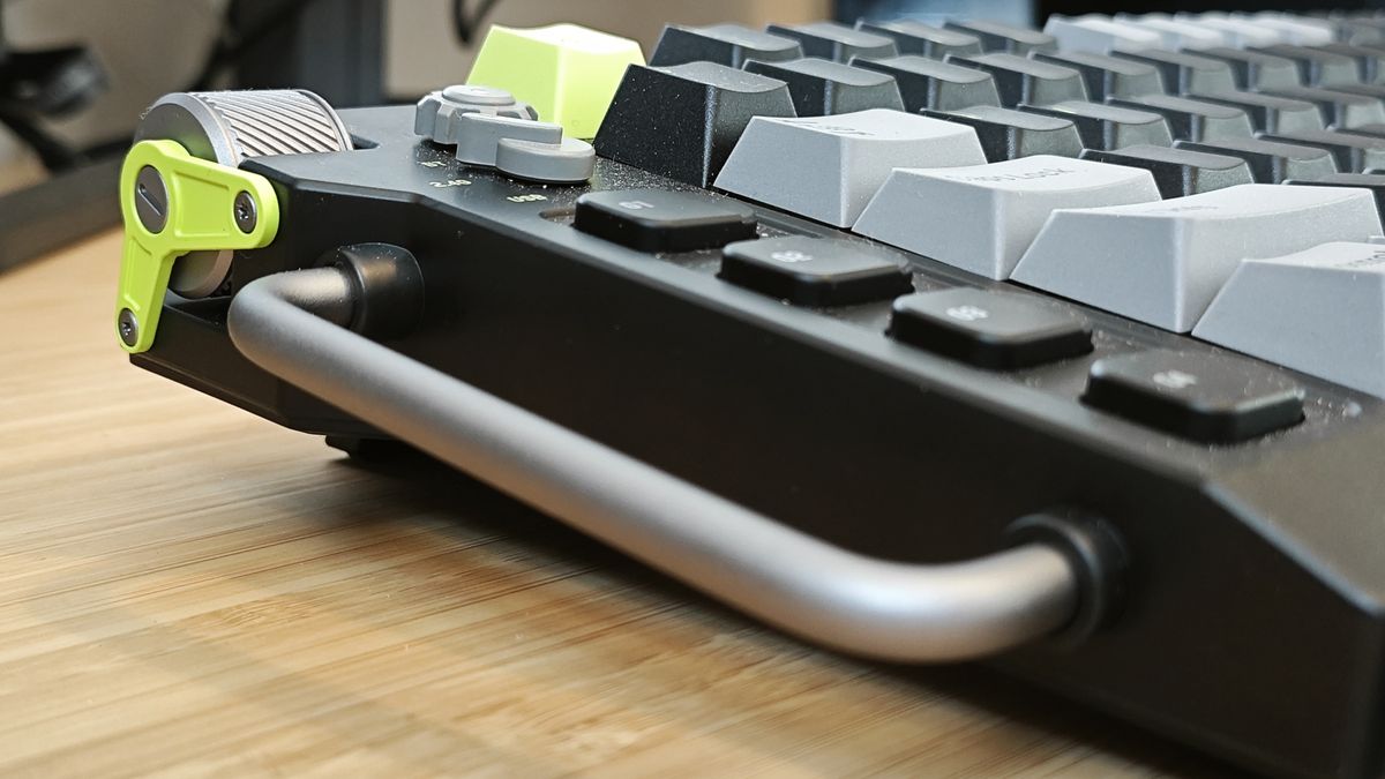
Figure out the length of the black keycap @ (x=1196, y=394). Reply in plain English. Approximately 1.8 centimeters.
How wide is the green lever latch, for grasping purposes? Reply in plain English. About 2.1 centimeters.
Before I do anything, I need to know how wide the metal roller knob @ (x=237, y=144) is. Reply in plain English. 2.5 centimeters or so.
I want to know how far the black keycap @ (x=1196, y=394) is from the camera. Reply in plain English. Approximately 19.9 centimeters.
